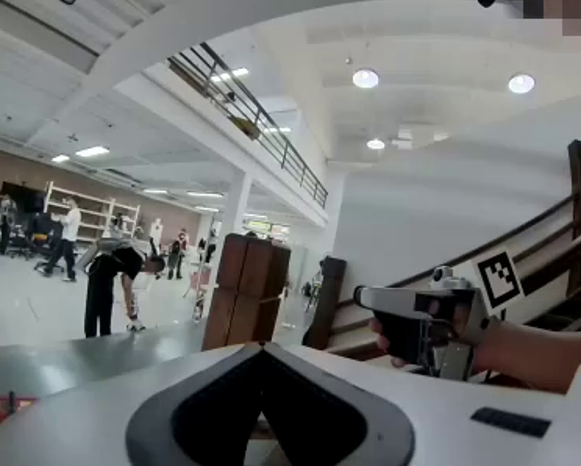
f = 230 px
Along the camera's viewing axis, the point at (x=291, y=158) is 18.5 ft out.
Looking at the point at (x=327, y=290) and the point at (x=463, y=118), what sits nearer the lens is the point at (x=327, y=290).
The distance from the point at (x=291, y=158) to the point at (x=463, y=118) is 16.9 ft.
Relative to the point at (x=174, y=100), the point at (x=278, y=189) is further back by 8.7 ft.
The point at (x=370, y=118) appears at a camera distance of 22.1 ft.
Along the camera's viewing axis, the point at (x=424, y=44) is 12.5 ft out.
